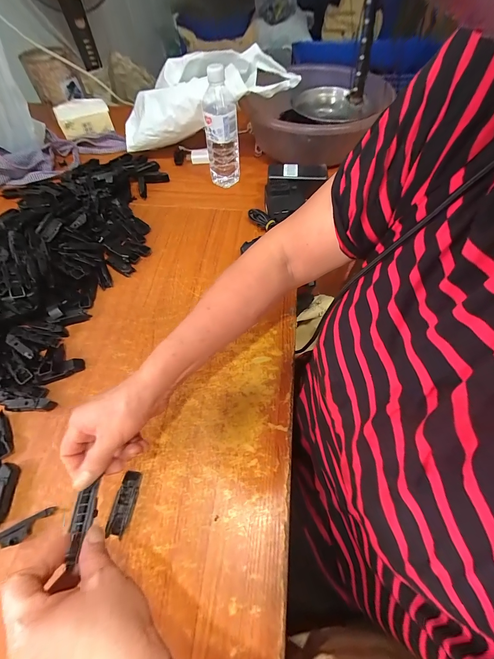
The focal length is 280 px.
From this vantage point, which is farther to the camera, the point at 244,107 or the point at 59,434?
the point at 244,107

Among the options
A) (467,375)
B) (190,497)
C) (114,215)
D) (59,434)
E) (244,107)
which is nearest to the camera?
(467,375)

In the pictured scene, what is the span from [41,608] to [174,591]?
14.5 centimetres

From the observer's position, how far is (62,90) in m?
0.76

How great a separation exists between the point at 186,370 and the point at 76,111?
0.82m

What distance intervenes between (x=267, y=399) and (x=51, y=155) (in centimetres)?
82.0

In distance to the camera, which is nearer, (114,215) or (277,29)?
(114,215)

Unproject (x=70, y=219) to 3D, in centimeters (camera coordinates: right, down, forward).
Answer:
(-34.3, -21.3, 53.9)

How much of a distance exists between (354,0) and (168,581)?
2.65 m

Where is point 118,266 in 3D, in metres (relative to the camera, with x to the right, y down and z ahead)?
(-0.242, -0.119, 0.521)

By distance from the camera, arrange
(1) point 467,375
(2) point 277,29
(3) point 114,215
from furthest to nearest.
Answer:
(2) point 277,29, (3) point 114,215, (1) point 467,375

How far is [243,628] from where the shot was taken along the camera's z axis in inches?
10.97

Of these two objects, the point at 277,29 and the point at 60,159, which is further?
the point at 277,29

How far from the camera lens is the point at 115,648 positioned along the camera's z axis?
18.4cm

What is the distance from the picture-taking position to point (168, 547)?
0.31m

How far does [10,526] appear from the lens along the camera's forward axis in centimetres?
32.3

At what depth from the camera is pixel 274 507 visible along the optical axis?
331 mm

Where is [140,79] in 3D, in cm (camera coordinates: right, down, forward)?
(-43.5, -101.7, 113.0)

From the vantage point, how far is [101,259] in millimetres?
499

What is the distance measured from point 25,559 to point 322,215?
49.3 cm

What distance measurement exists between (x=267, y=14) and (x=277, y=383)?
1.89m

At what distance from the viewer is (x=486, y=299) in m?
0.16

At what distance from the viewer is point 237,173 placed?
0.65 m
